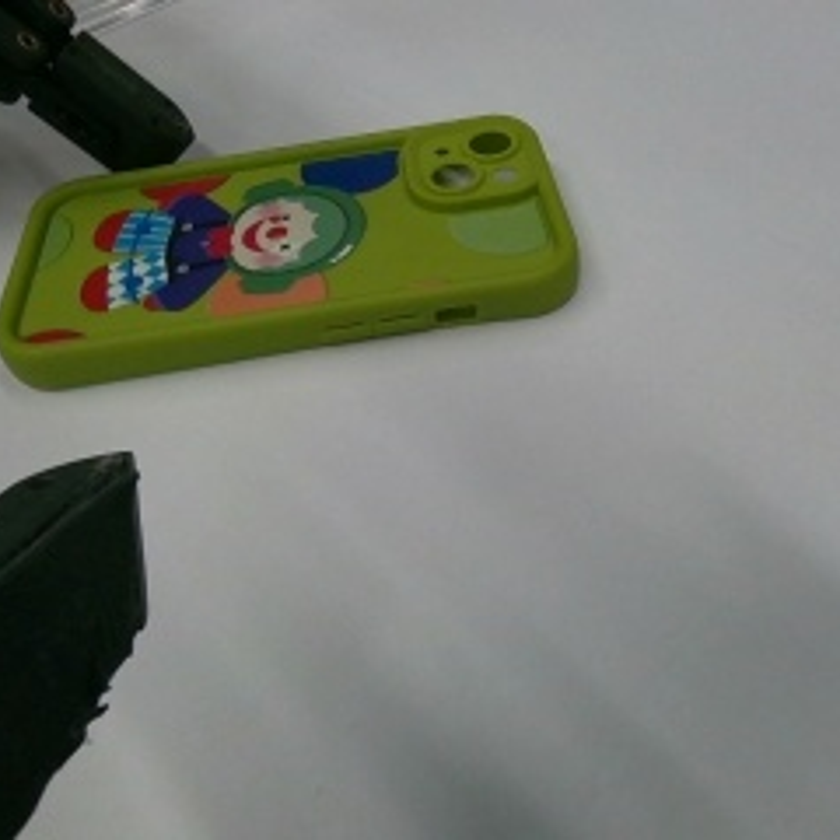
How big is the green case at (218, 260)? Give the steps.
True size ≈ 15.0 cm
Edges: (5, 293), (562, 207)
Size in the image = √((562 − 5)² + (293 − 207)²) = 564 px
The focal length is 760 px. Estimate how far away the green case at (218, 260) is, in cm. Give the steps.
Depth = focal length × true size ÷ size in the image = 760 × 15.0 ÷ 564 = 20.2 cm
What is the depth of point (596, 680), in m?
0.140
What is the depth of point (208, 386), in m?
0.193
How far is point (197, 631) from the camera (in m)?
0.154
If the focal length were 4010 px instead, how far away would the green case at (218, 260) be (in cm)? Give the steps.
Depth = focal length × true size ÷ size in the image = 4010 × 15.0 ÷ 564 = 106.6 cm
